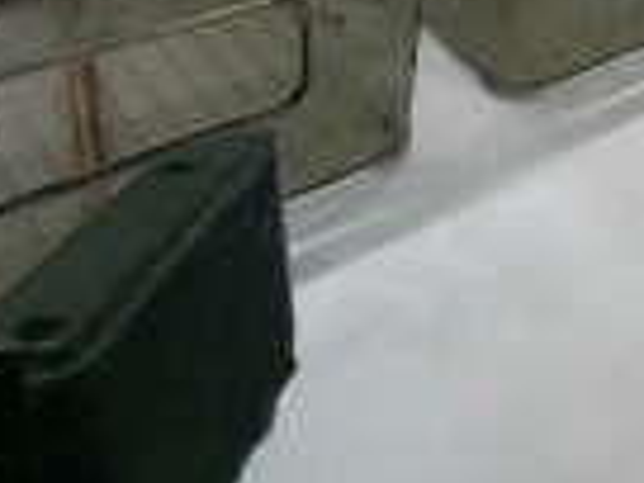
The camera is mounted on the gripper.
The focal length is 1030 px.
Operator: Point [366, 371] vs point [125, 390], which is nearer the lens? Use a full sentence.
Robot: Between point [366, 371] and point [125, 390], the lens is nearest to point [125, 390].
Operator: Guess how far point [215, 262] is from the lens. Use inches. Use a full sentence.
Robot: The distance from the camera to point [215, 262] comes out to 3.4 inches.
Operator: Work out how far point [622, 87] is from the camera's viewpoint. Use inches. Tell me briefly.
Robot: The distance between the lens and point [622, 87] is 11.7 inches.
Operator: What's the length of the vector from point [589, 400] to point [125, 390] in inches? Tell me briefly.
Robot: The distance from point [589, 400] to point [125, 390] is 6.6 inches.
Operator: Measure point [366, 371] to point [272, 44], straight line. Use inches. Use a full sentence.
Robot: A straight line from point [366, 371] to point [272, 44] would be 4.5 inches long.
